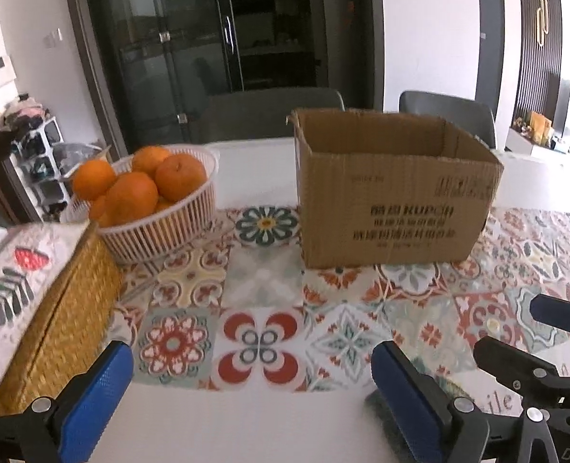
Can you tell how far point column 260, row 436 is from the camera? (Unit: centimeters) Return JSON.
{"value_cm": 20.6}
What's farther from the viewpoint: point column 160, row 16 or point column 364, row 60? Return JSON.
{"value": "point column 364, row 60"}
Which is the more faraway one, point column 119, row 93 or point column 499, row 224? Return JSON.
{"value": "point column 119, row 93"}
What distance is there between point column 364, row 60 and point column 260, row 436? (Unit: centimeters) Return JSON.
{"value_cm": 170.9}
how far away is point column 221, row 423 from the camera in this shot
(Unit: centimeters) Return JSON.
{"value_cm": 21.5}
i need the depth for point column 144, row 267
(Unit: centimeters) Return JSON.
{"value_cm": 37.2}
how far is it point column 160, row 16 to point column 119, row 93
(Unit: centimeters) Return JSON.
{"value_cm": 51.5}
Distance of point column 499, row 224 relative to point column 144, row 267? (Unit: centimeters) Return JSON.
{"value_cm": 58.3}
